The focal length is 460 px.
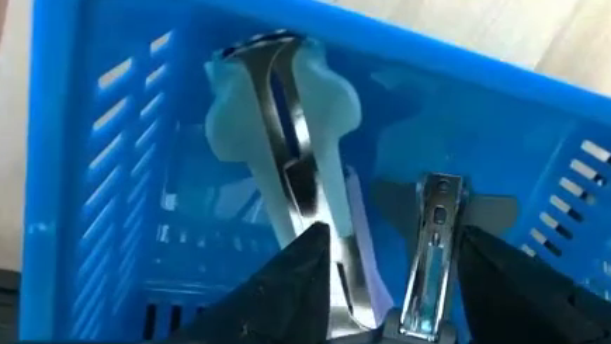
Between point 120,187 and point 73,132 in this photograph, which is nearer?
point 73,132

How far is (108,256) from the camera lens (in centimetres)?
10.5

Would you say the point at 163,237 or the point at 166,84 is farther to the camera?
the point at 163,237

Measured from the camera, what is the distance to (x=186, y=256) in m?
0.144

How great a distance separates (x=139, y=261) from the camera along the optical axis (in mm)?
137

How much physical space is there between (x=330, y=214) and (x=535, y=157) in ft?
0.269

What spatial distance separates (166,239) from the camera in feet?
0.461

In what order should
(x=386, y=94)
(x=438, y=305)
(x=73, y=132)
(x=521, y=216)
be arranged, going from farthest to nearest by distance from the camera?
1. (x=521, y=216)
2. (x=386, y=94)
3. (x=438, y=305)
4. (x=73, y=132)

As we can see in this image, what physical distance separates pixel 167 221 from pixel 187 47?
0.053 metres

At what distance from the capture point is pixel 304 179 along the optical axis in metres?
0.104

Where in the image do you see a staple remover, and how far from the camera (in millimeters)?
(440, 211), 104 millimeters

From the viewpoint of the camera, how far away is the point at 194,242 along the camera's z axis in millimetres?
142

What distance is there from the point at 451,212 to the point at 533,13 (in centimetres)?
7.2

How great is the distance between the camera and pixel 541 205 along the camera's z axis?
0.494 ft

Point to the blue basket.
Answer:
(319, 32)

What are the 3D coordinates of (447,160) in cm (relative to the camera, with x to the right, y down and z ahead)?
(4.6, -0.4, 14.2)

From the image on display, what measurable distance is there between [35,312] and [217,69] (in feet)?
0.178

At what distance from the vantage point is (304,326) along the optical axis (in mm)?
70

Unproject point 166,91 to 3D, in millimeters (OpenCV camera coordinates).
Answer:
(-33, -19, 112)
